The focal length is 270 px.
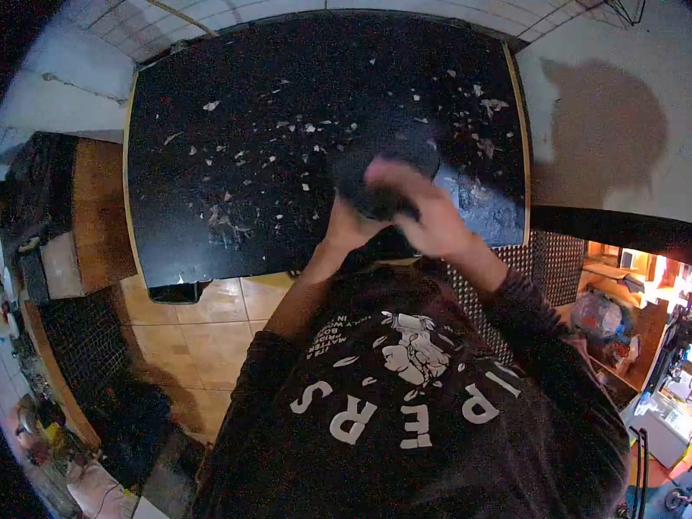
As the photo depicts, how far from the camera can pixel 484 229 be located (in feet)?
1.660

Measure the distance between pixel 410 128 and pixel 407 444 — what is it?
1.589ft

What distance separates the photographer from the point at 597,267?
1.526 metres

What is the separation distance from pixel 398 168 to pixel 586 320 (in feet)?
7.693

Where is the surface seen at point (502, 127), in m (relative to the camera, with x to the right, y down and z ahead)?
(0.331, -0.292, 0.451)

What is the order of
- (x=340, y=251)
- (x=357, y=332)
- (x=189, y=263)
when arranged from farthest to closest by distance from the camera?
(x=189, y=263)
(x=340, y=251)
(x=357, y=332)

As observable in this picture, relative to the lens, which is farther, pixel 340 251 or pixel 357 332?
pixel 340 251

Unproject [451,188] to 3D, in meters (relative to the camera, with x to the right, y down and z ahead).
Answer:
(0.203, -0.141, 0.478)

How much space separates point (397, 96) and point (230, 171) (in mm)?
346

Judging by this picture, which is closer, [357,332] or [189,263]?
[357,332]

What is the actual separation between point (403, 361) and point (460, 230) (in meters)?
0.176

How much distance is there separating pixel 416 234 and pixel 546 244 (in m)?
1.712

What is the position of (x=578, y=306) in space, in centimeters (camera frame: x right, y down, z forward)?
(188.1, 38.2, 152.2)

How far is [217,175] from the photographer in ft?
1.467

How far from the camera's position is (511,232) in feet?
1.683

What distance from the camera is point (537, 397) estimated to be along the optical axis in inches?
9.57

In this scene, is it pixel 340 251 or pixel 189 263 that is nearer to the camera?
pixel 340 251

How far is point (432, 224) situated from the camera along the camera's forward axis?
0.295 meters

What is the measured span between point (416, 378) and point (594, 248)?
2.360m

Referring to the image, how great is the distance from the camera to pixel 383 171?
307 mm

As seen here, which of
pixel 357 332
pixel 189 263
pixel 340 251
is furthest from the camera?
pixel 189 263

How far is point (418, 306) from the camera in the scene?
13.80 inches

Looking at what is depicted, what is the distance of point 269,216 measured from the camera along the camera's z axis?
18.64 inches
